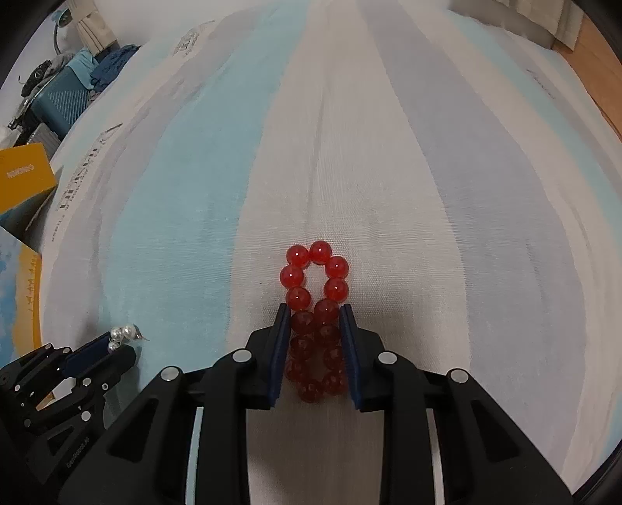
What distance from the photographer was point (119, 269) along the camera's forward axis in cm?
15.9

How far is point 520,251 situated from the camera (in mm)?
138

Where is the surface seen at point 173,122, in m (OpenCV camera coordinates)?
(-0.194, -0.176, 0.245)

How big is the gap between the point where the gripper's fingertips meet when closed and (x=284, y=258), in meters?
0.045

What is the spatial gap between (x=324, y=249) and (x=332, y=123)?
0.449ft

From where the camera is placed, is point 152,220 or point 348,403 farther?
point 152,220

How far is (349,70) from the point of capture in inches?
10.29

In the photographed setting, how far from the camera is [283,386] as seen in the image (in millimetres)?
120

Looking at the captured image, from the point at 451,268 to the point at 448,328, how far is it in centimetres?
3.9

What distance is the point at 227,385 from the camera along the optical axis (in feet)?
0.199

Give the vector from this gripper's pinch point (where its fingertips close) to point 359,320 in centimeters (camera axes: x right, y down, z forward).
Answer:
(2.3, 0.2, 0.2)

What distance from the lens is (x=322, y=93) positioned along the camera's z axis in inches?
9.24

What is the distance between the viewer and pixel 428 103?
219 millimetres

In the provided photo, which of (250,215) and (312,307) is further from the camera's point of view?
(250,215)

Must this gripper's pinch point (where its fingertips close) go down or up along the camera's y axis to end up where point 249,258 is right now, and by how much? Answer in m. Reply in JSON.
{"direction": "up", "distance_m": 0.033}

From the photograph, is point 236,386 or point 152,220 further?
point 152,220

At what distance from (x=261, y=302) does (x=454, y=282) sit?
0.122 metres

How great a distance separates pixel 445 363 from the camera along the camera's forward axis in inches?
4.56

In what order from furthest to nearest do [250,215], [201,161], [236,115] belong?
1. [236,115]
2. [201,161]
3. [250,215]

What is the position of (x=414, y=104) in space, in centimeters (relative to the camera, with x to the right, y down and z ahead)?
(11.1, -17.0, 21.9)

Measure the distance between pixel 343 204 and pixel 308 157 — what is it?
57mm

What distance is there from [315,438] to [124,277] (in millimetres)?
191

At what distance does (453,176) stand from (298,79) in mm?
234

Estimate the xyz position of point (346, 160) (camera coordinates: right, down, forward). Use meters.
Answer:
(0.024, -0.075, 0.183)

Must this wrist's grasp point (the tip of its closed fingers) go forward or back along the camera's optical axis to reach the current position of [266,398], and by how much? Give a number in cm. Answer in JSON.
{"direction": "back", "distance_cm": 6.6}

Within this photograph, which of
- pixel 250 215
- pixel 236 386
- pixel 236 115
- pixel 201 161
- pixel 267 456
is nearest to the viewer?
pixel 236 386

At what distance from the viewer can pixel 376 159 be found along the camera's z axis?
0.182 meters
